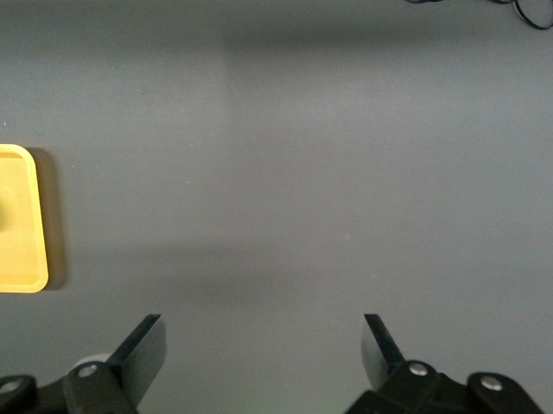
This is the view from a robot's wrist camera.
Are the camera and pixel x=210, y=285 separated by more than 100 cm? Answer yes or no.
no

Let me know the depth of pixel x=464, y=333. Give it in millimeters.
Looks like 600 mm.

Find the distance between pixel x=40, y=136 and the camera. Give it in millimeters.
Close to 569 mm.

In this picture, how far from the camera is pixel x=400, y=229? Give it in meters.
0.572 m.

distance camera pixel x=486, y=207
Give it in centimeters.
The depth is 55.9 cm.

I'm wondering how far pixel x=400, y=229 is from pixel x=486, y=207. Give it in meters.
About 0.148 m apart.

